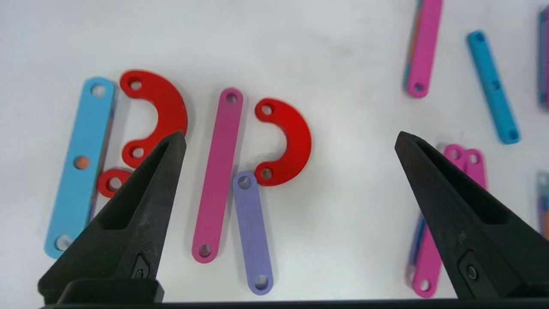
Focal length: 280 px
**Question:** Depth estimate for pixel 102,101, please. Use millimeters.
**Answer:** 186

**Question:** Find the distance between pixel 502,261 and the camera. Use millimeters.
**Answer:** 66

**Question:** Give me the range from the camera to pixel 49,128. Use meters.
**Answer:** 0.188

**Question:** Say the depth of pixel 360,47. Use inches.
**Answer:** 9.9

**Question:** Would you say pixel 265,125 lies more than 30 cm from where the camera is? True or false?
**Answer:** false

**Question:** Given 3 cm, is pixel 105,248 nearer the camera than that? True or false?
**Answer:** false

